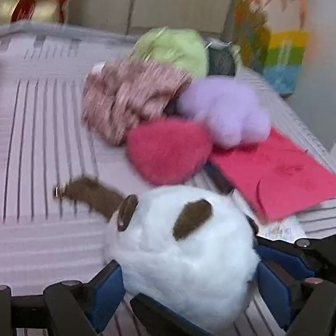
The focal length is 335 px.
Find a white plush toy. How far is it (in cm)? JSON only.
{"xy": [183, 257], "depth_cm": 14.1}
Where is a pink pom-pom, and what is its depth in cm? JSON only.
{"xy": [168, 150], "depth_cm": 25.0}
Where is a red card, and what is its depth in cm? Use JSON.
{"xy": [278, 173], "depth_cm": 25.5}
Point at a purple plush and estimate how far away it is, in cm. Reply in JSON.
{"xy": [223, 110], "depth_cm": 25.8}
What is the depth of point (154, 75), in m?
0.268
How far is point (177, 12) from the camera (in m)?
1.019
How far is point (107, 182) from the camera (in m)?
0.253
